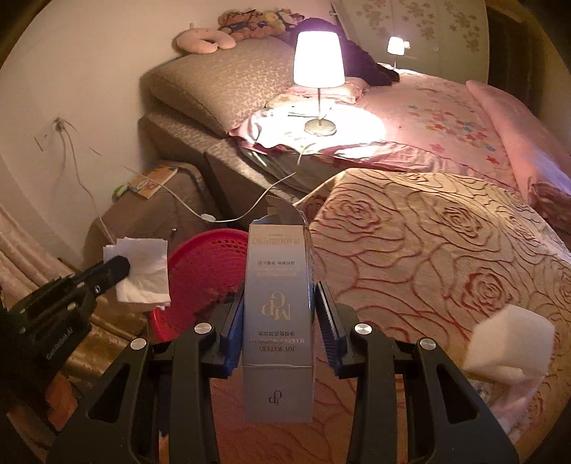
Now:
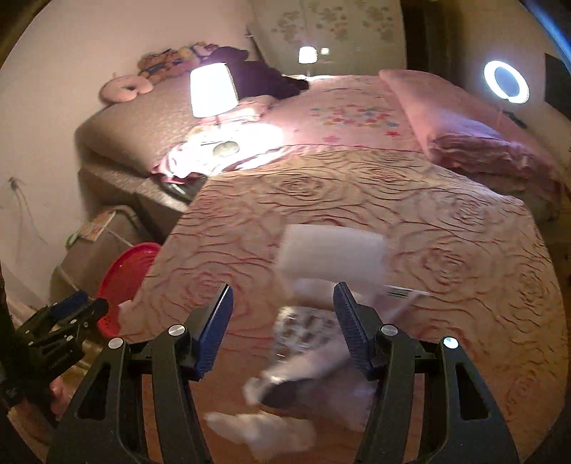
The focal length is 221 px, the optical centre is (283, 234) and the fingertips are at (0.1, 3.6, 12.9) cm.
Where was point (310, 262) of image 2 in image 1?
[520, 352]
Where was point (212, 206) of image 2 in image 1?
[366, 217]
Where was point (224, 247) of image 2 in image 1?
[392, 287]
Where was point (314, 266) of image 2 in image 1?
[521, 356]
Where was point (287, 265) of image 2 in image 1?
[506, 355]
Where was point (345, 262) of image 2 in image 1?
[538, 354]
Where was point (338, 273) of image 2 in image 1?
[529, 364]
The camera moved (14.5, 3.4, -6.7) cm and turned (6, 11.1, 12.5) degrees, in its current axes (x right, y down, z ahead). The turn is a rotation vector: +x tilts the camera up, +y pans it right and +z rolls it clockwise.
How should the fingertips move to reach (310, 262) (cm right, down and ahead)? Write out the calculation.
Match in image 1: (520, 352)
Lens distortion: too large to triangulate
Depth by eye ≈ 15.1 cm
Right of the camera = (x − centre x) × depth ÷ focal length = (310 − 283) × 15.1 ÷ 221 = 1.8 cm
Down from the camera = (y − centre y) × depth ÷ focal length = (262 − 234) × 15.1 ÷ 221 = 1.9 cm
From the fingertips = (right, down, depth) − fingertips = (1.8, 1.9, 15.1) − (0.1, 3.6, 12.9) = (1.7, -1.7, 2.2) cm
Would closing now pinch that exact spot? no
